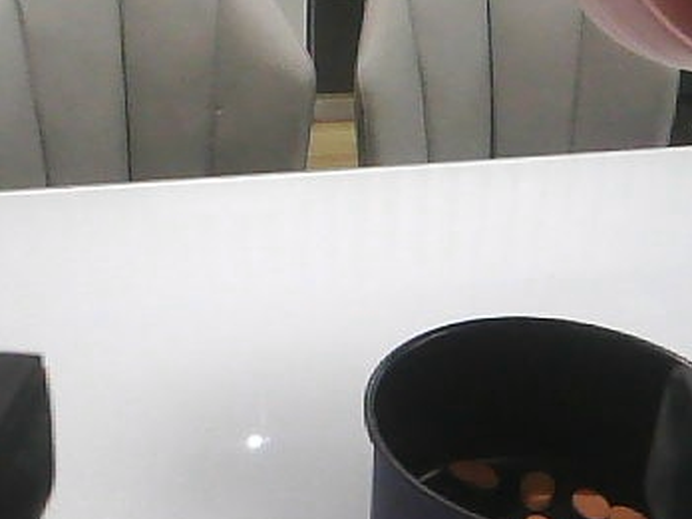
Give me the range from the camera to point (631, 261).
about 78.1 centimeters
In terms of depth, which comes first from the camera: point (388, 335) or point (404, 82)?
point (388, 335)
please estimate depth for point (199, 44)
about 133.6 centimeters
Estimate depth: point (36, 235).
about 79.4 centimeters
